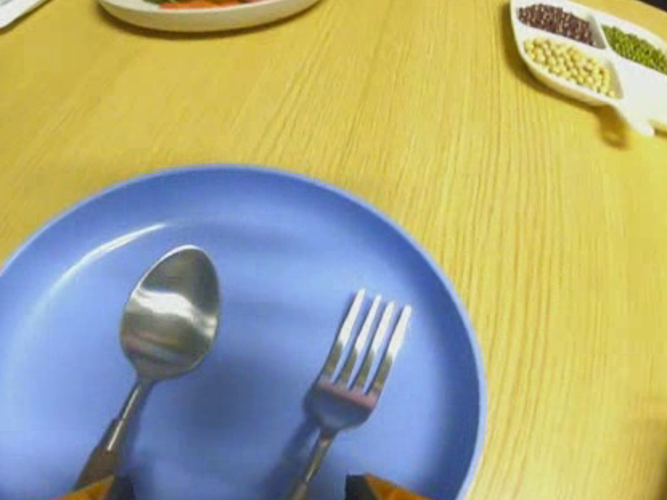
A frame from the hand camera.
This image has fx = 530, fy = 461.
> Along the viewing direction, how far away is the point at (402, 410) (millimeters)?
190 millimeters
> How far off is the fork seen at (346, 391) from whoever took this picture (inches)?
7.6 inches
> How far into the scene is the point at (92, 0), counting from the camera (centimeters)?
38.4 centimeters
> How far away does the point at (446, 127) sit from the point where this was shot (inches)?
11.5 inches
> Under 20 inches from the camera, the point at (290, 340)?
yes
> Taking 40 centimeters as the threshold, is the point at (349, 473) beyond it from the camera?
no
